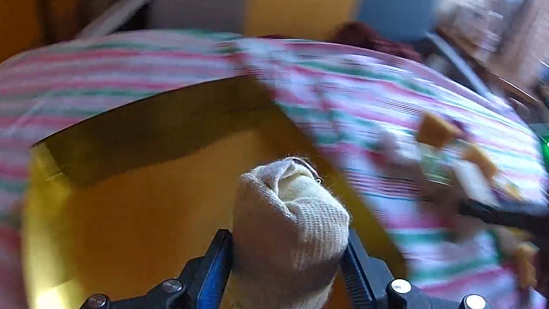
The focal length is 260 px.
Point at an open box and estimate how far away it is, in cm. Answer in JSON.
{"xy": [128, 208], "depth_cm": 22.2}
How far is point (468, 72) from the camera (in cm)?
76.1
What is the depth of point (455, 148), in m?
0.402
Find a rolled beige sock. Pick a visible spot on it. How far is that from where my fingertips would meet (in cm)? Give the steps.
Where the fingertips would meet: at (284, 233), depth ≈ 13.1 cm
Rolled beige sock: at (291, 243), depth ≈ 9.7 cm
Ahead = object depth - fingertip depth = 9.7 - 13.1 = -3.4 cm
Right of the fingertips ≈ 0.3 cm
Down from the fingertips ≈ -0.5 cm
Straight-line distance = √(ahead² + right² + down²) = √((-3.4)² + 0.3² + (-0.5)²) = 3.4 cm
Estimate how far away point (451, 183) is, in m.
0.291
